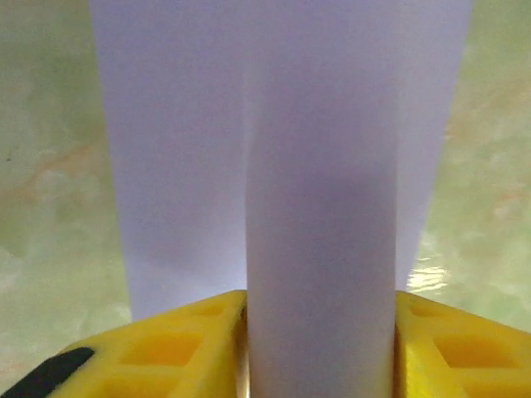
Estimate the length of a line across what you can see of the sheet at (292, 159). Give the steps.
Actual size ≈ 10.8 cm
Endpoints: (112, 159), (437, 159)
Size in the image = 437 - 112 = 325 px
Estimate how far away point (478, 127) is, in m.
0.15
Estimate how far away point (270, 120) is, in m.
0.06
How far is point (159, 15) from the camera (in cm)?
11.6
